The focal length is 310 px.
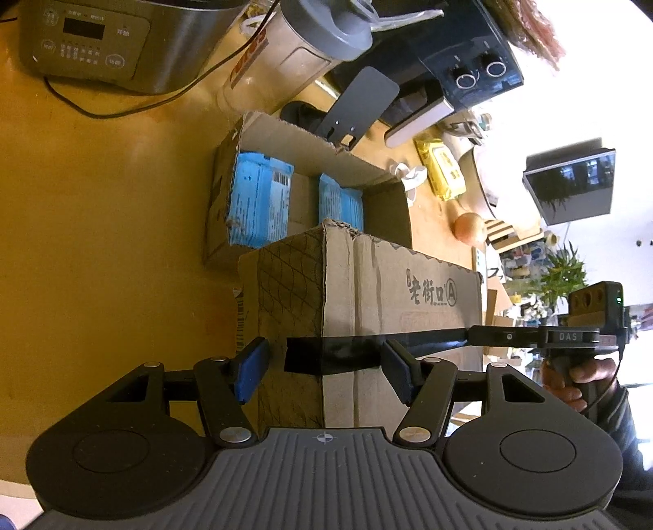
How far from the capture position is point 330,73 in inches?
15.05

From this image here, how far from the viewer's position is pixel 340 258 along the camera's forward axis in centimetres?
14.1

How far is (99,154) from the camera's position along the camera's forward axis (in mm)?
193

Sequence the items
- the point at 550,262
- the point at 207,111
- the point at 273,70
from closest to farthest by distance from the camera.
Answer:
the point at 273,70 → the point at 207,111 → the point at 550,262

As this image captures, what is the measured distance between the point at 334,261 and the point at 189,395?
84 mm

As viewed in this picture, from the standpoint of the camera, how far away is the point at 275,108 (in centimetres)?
26.9

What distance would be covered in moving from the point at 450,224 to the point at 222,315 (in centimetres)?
49.4

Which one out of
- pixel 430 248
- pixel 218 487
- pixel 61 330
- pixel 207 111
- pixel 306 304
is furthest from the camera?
pixel 430 248

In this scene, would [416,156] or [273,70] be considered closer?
[273,70]

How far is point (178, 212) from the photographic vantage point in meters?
0.245

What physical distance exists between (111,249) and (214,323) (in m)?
0.113

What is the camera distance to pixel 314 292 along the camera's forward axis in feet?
0.448

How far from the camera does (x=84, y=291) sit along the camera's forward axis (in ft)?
0.615

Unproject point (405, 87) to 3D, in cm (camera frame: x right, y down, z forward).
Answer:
(12.3, -31.3, 36.6)

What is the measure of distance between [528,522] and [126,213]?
0.292 metres

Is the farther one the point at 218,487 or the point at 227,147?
the point at 227,147

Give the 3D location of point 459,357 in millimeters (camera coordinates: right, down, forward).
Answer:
(109, 48, 225)

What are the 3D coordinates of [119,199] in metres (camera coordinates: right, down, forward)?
(-0.171, -0.083, 0.208)

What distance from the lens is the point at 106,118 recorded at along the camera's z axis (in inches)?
7.58

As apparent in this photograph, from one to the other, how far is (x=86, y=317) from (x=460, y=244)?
0.643 metres

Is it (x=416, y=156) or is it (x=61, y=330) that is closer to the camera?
(x=61, y=330)

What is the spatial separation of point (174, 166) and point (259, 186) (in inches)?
3.37

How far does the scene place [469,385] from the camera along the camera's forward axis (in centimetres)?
9.3
